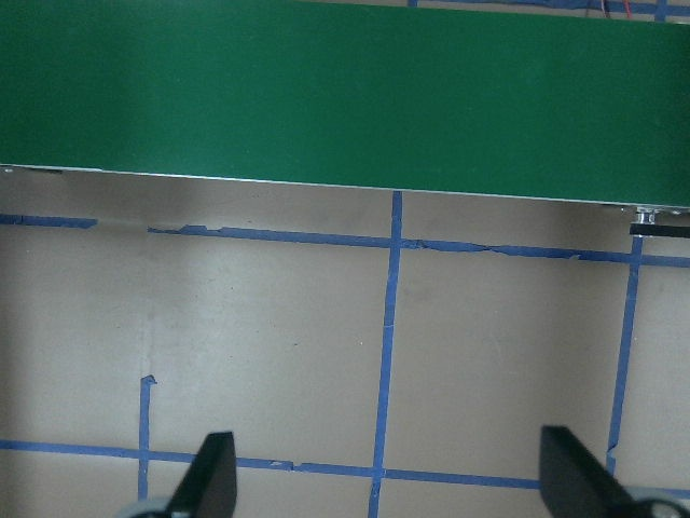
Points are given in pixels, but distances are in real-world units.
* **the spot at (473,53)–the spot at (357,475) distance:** 42.7 centimetres.
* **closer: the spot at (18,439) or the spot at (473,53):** The spot at (473,53).
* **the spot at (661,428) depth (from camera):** 51.5 centimetres.
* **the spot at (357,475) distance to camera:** 52.9 centimetres.
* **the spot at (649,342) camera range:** 50.8 centimetres.
